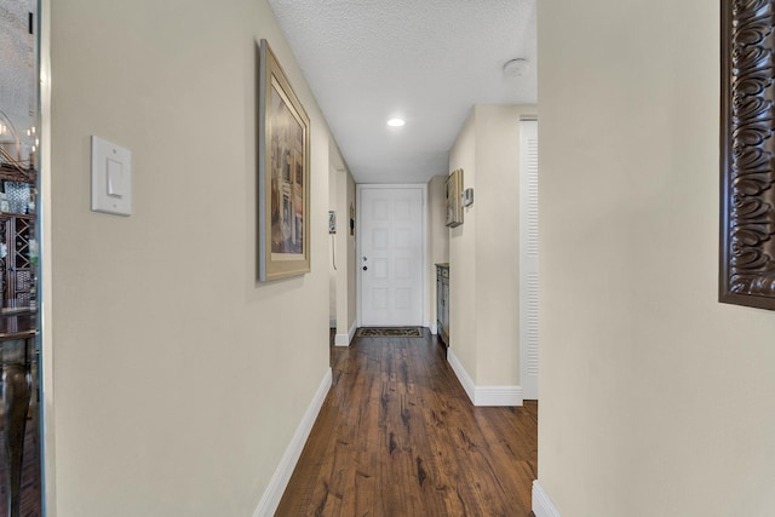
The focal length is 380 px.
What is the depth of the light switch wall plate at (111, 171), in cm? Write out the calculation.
Edges: (111, 142), (111, 213)
Physical size ≈ 13.0 cm
Size in the image = 213 − 142 = 71 px
Distance = focal length × physical size ÷ size in the image = 380 × 13.0 ÷ 71 = 69.6 cm
